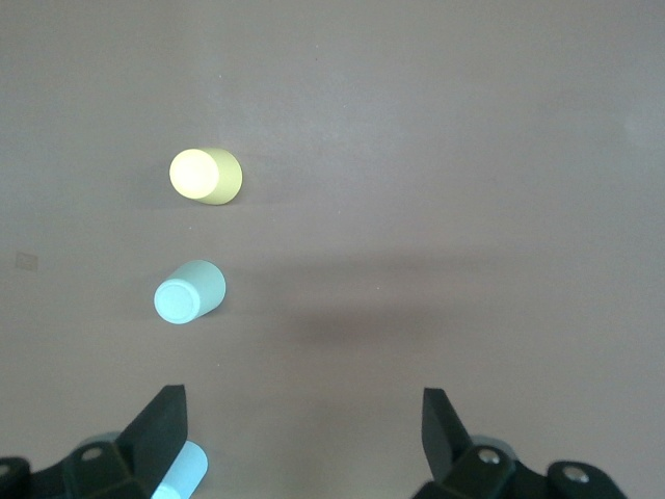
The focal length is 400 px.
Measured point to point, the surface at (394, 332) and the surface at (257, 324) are 194 mm apart.
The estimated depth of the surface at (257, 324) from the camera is 569 mm.
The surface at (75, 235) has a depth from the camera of 550 mm.
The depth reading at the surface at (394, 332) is 569 mm.
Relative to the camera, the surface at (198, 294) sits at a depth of 482 mm.
